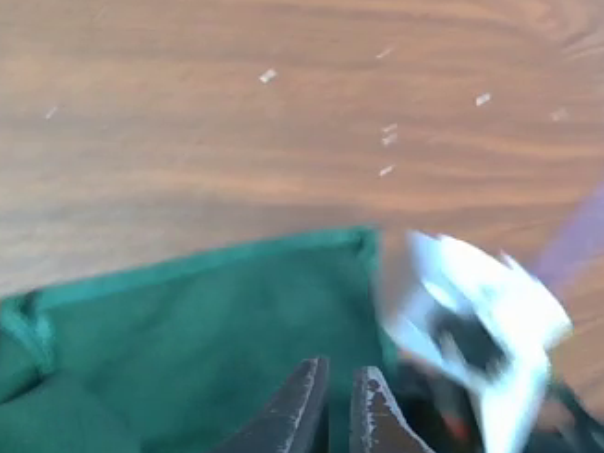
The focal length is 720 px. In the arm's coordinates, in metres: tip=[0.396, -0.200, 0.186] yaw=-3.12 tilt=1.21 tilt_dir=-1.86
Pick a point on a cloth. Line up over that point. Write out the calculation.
Cloth: pixel (115, 376)
Spot straight below the gripper: (78, 411)
Gap right in the picture: about 0.015 m
Gap up in the picture: about 0.015 m
Picture right, in the arm's axes = (cos(yaw), sin(yaw)) = (cos(-3.12), sin(-3.12)) = (-1.000, -0.022)
Picture up, in the arm's axes = (-sin(yaw), cos(yaw)) = (0.022, -1.000)
Move = gap right * picture right + gap up * picture up = 0.015 * (-1.000, -0.022) + 0.015 * (0.022, -1.000) = (-0.015, -0.015) m
Target = tip + move = (0.396, -0.200) + (-0.015, -0.015) = (0.381, -0.215) m
Distance to move = sqrt((-0.015)^2 + (-0.015)^2) = 0.021 m
Lined up to begin with (within 0.02 m)? 0.021 >= 0.02, so no
